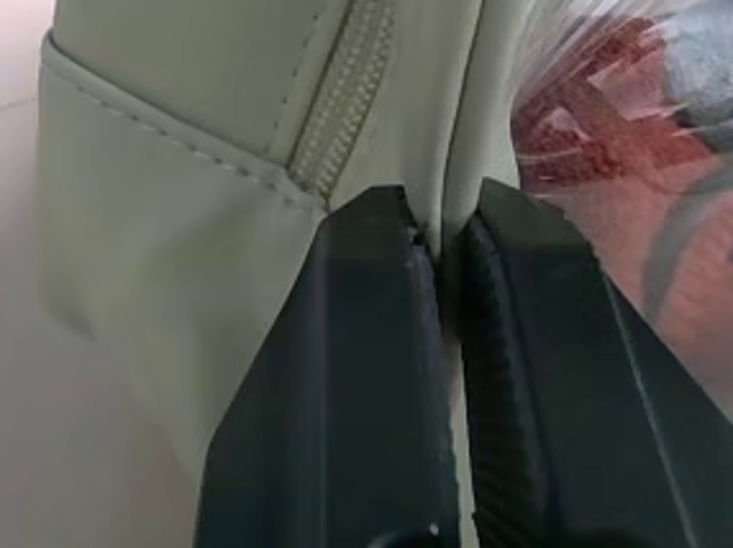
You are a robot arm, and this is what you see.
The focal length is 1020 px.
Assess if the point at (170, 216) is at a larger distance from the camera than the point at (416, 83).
Yes.

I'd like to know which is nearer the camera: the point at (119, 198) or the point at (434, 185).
The point at (434, 185), by the look of it.

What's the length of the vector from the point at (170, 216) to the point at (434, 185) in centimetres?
approx 6 centimeters

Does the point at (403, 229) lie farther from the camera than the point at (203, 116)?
No.

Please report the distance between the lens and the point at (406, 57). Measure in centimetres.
Roughly 9 centimeters.

